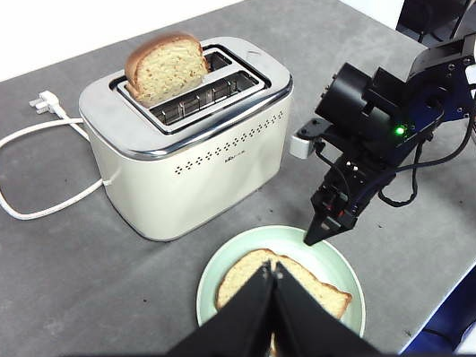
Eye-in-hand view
(1) how far away is the pale mint-green plate at <322, 259> from the camera in this shot
Options: 55.2 centimetres | 32.2 centimetres | 94.5 centimetres
Solution: 55.2 centimetres
(2) From where this photo was taken, how far away is the bread at <168, 65>?
Options: 48.6 centimetres | 361.2 centimetres | 185.1 centimetres | 94.8 centimetres
Solution: 48.6 centimetres
(3) If you measured the bread at <168, 65> with a tape, what would you get along its longest side?
Options: 19.8 centimetres | 5.0 centimetres | 39.1 centimetres | 10.0 centimetres
Solution: 10.0 centimetres
